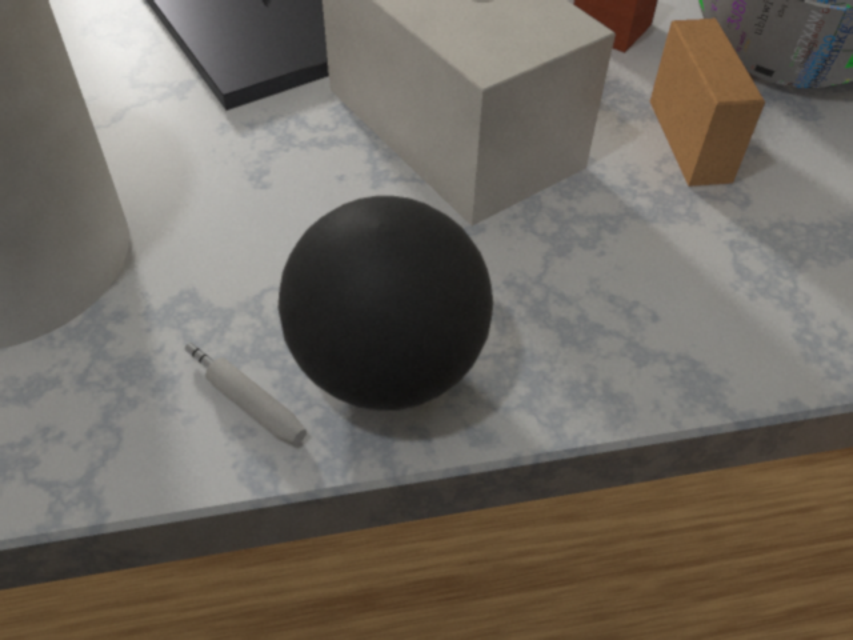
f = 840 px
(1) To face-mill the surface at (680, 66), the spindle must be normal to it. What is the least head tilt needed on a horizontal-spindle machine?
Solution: 0°
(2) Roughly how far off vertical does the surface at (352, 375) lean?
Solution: 12°
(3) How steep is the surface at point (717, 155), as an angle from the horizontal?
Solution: 90°
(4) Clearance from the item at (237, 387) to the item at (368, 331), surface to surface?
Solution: 1.3 centimeters
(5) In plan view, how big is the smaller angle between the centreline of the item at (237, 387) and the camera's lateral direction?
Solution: 40°
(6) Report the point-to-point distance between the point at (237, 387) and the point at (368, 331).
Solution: 6.1 centimeters
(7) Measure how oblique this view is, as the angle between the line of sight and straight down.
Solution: 39°
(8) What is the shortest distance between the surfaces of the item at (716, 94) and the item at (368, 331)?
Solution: 11.3 centimeters
